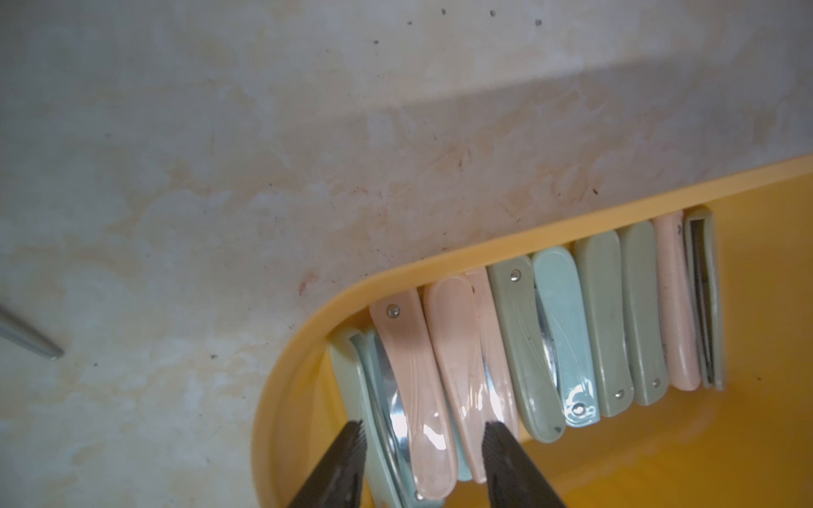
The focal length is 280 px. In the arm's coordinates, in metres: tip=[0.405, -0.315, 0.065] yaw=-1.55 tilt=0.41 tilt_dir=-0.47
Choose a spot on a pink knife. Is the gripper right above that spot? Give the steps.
Pink knife: pixel (418, 374)
Going straight down, the gripper lands at: (401, 388)
Gap right in the picture ≈ 0.007 m
Gap up in the picture ≈ 0.004 m
Picture right, in the arm's axes = (cos(yaw), sin(yaw)) = (cos(-1.55), sin(-1.55)) = (0.021, -1.000)
Picture up, in the arm's axes = (-sin(yaw), cos(yaw)) = (1.000, 0.021)
Move = gap right · picture right + gap up · picture up = 0.007 · (0.021, -1.000) + 0.004 · (1.000, 0.021) = (0.004, -0.007) m
New position = tip + move = (0.405, -0.315) + (0.004, -0.007) = (0.409, -0.322) m
Length of the move = √(0.004² + (-0.007)²) = 0.008 m
Lined up (within 0.02 m)? 0.008 < 0.02, so yes
